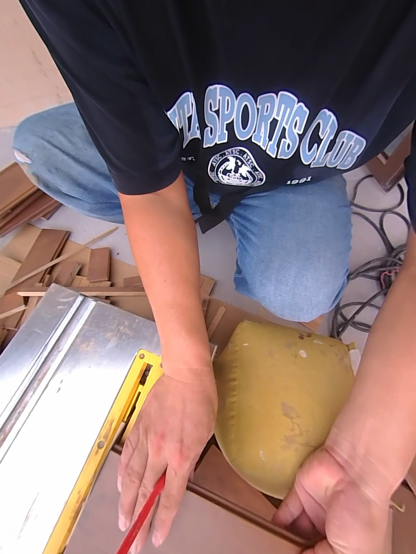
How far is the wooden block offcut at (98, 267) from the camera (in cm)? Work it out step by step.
Edge pixels: (100, 248), (97, 282)
Physical span ~ 10.8 cm
Apparent span = sqrt((100 - 97)**2 + (282 - 248)**2) = 34 px
Focal length ~ 220 px
Depth = focal length * physical span / apparent span = 220 * 10.8 / 34 = 69.9 cm
